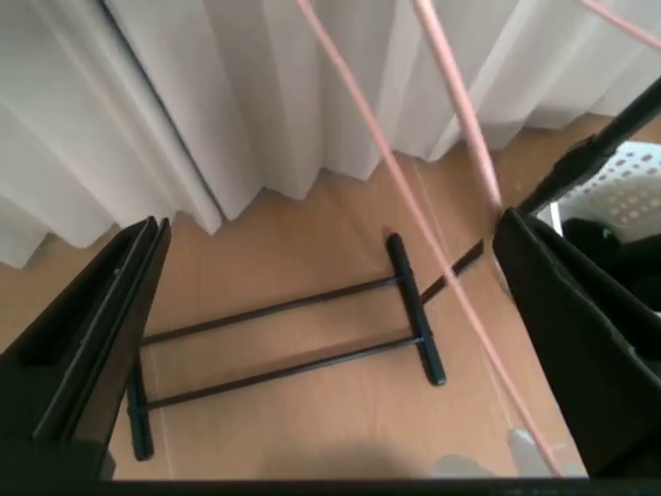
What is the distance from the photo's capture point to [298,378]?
3.719 feet

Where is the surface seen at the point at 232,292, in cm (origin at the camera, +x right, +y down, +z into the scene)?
(-26.4, 11.8, 119.3)

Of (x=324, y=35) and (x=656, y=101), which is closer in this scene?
(x=656, y=101)

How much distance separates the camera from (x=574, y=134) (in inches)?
53.82

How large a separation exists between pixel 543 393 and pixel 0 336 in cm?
140.4

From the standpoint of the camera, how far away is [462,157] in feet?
4.384

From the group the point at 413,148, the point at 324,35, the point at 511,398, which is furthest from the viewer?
the point at 413,148

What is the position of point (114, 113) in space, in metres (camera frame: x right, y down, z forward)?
(-0.390, -0.244, 0.789)

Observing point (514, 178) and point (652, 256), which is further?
point (514, 178)

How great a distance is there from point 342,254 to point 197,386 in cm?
50.8

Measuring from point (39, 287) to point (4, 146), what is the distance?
0.565m

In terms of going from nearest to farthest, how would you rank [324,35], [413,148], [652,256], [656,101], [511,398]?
1. [656,101]
2. [324,35]
3. [652,256]
4. [511,398]
5. [413,148]

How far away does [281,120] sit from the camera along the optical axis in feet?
2.922

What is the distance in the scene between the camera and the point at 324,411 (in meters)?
1.112

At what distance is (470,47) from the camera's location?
2.883 feet

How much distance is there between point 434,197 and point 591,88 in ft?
1.531

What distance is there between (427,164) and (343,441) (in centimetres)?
78.7

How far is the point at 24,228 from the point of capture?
109.0cm

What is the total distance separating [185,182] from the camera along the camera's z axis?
3.079 ft

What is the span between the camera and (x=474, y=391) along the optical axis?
1.137 meters

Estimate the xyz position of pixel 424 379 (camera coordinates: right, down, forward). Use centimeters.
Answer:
(23.3, 32.6, 114.2)

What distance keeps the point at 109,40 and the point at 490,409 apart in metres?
1.102

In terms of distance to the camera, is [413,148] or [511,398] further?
[413,148]
